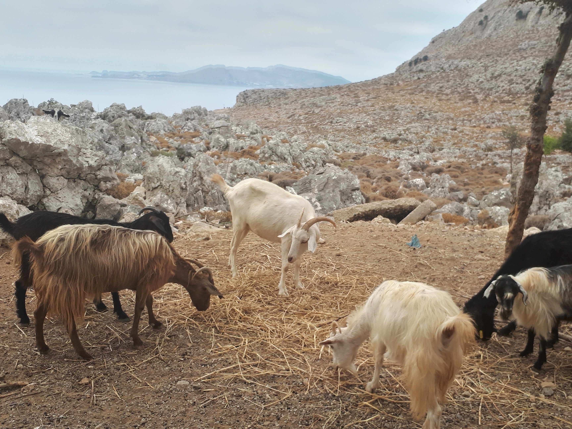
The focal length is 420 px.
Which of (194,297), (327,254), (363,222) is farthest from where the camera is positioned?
(363,222)

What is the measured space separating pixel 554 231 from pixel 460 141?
1631 inches

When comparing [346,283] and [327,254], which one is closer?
[346,283]

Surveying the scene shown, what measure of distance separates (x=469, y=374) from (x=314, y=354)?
1643 millimetres

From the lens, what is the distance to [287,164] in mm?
25160

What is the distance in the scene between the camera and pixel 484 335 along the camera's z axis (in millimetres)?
4580

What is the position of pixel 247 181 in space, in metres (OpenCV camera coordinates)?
(-0.63, -0.55, 6.95)

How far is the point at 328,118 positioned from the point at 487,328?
54641 mm

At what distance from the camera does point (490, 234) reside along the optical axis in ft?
30.7

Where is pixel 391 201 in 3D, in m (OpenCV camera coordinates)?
(3.11, -0.38, 12.03)

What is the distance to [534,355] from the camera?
462cm

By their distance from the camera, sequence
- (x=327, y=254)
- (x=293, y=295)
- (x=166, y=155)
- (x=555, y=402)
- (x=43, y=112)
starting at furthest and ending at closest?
(x=43, y=112) → (x=166, y=155) → (x=327, y=254) → (x=293, y=295) → (x=555, y=402)

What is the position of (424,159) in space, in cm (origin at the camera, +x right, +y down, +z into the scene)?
(1160, -455, 3416)

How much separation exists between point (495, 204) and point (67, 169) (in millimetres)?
16368

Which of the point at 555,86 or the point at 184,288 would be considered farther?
the point at 555,86

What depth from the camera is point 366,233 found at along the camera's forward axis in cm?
914

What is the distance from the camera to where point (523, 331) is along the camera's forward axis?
537 centimetres

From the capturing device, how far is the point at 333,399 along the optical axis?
3.86 meters

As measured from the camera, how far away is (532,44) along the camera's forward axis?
66011 millimetres

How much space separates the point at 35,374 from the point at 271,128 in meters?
51.5

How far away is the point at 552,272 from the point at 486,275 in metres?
2.79

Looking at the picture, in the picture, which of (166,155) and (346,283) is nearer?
(346,283)

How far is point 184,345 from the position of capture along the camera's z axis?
4.91 m
